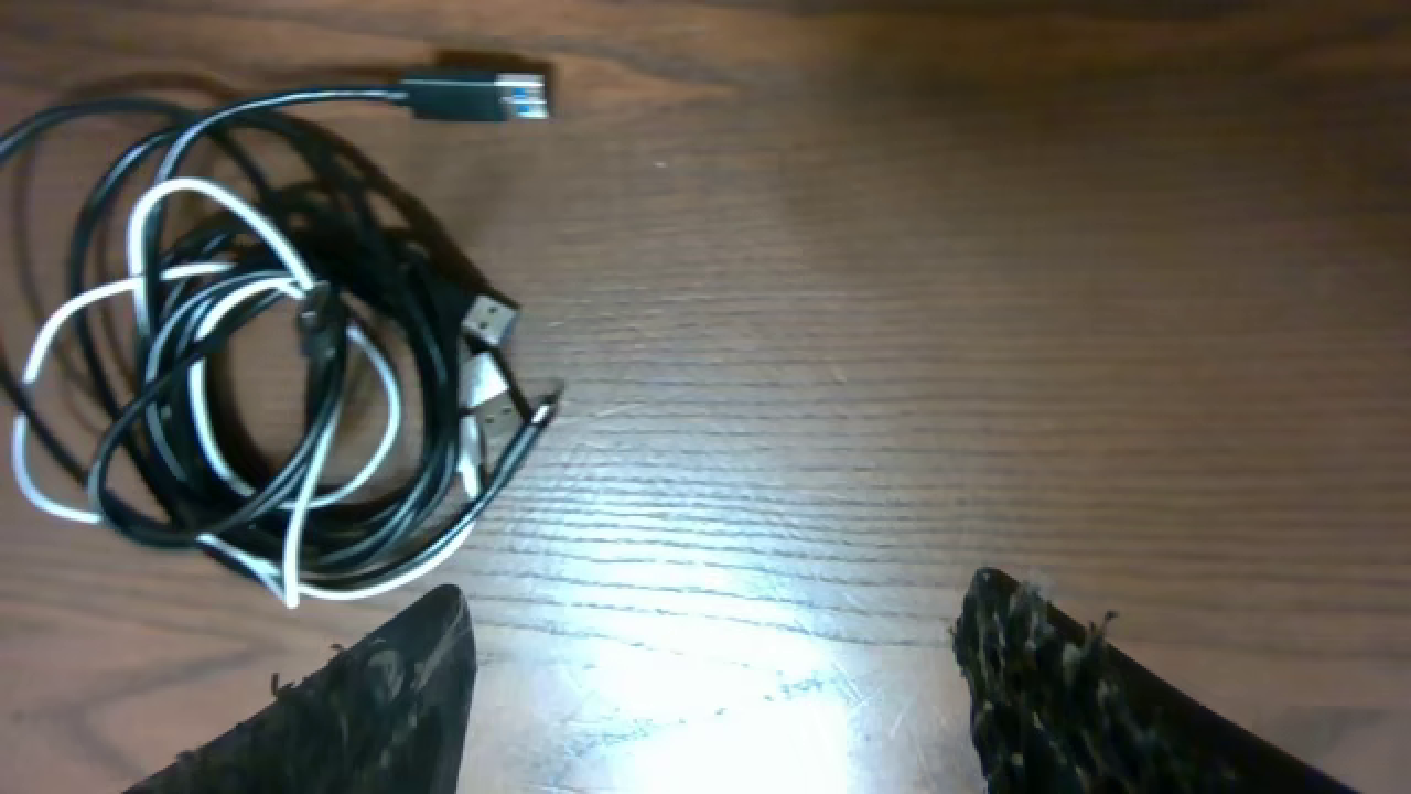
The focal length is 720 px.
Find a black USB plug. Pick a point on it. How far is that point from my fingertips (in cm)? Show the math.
Where the fingertips would meet: at (697, 656), depth ≈ 9.5 cm
Black USB plug: at (448, 95), depth ≈ 20.7 cm
Forward = object depth − fingertip depth = 20.7 − 9.5 = 11.2 cm
Right of the fingertips ≈ -7.3 cm
Down from the fingertips ≈ -12.2 cm
Distance = √(forward² + right² + down²) = √(11.2² + (-7.3)² + (-12.2)²) = 18.1 cm
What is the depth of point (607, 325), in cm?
21.9
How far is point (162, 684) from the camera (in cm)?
26.6
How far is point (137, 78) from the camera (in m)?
0.224
